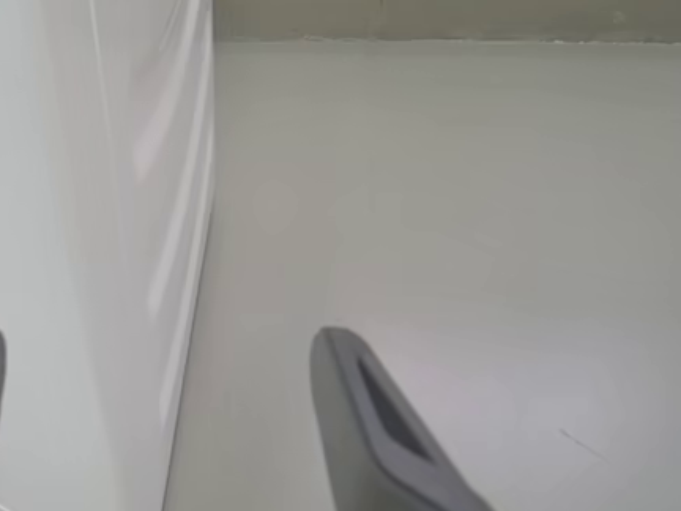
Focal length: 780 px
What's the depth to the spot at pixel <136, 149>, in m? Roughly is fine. 0.34
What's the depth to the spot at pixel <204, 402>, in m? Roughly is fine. 0.60
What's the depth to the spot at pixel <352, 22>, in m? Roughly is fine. 1.08
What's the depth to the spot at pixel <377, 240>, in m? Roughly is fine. 0.77
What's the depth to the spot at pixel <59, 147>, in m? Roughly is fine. 0.24
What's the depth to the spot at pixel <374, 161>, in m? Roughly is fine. 0.88
